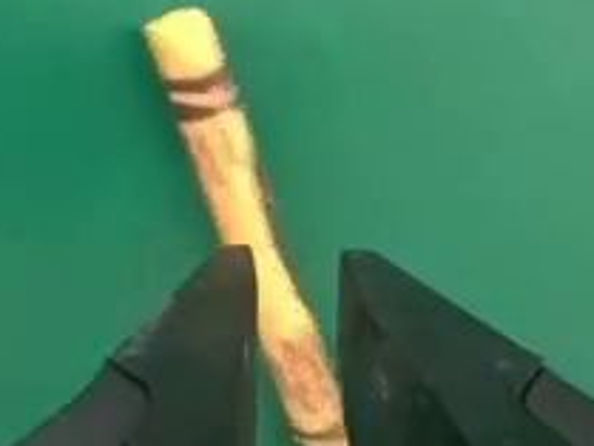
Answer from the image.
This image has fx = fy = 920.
From the lens, the spot at pixel (177, 237) is about 140 mm away.
Measured from the camera, the spot at pixel (356, 140) is 142 mm away.
The spot at pixel (86, 24) lies at roughly 124 mm from the camera.
The camera is separated from the spot at pixel (297, 362) by 146 mm.
From where the picture was taken, the spot at pixel (547, 160) is about 153 mm away.
The distance between the camera and the spot at pixel (416, 149) comes out to 146 mm.
The spot at pixel (282, 410) sits 157 mm from the camera.
